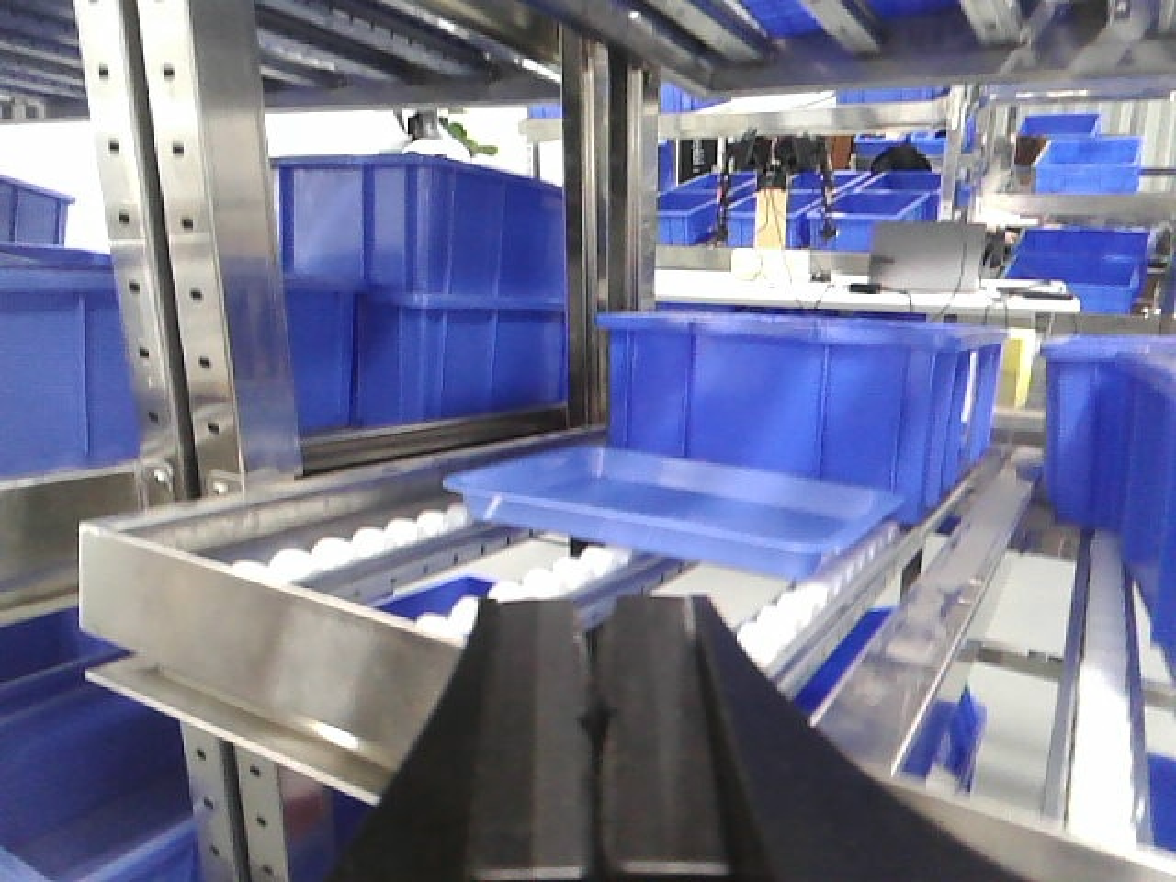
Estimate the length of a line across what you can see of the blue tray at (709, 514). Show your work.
Physical span ≈ 35.6 cm
Opposite edges: (458, 472), (864, 540)
Span in pixels = √((864 - 458)² + (540 - 472)²) = 412 px
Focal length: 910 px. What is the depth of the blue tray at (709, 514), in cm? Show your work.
Depth = focal length × physical span / span in pixels = 910 × 35.6 / 412 = 78.6 cm
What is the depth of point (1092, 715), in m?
0.460
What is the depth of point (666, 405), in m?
0.932
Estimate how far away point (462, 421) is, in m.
1.085
